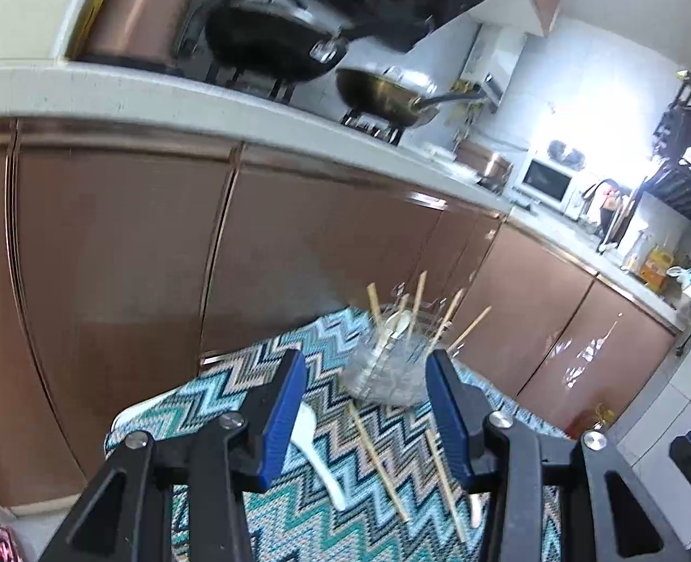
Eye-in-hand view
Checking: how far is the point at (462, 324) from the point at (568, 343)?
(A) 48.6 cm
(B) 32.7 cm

(A)

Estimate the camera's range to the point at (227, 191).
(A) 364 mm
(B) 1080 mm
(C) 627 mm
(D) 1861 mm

(A)

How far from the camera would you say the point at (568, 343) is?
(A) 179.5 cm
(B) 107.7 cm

(B)

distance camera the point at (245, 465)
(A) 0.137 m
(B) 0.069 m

(B)

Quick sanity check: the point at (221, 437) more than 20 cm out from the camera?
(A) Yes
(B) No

(B)

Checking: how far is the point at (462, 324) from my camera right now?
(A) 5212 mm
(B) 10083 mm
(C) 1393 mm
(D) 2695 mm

(C)

